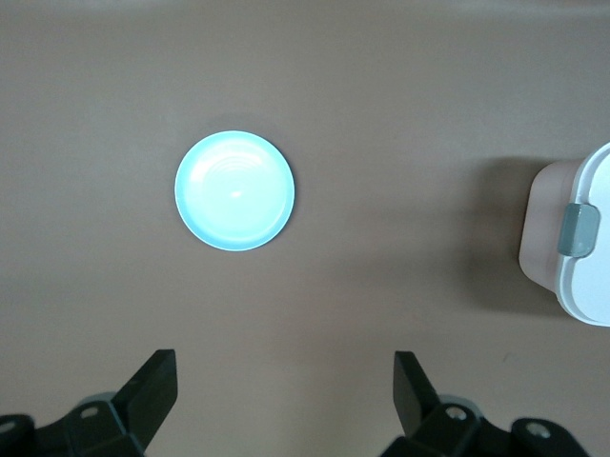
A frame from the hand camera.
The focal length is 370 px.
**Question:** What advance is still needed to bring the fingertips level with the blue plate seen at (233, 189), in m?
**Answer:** 0.422

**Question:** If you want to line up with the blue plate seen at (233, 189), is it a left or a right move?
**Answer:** left

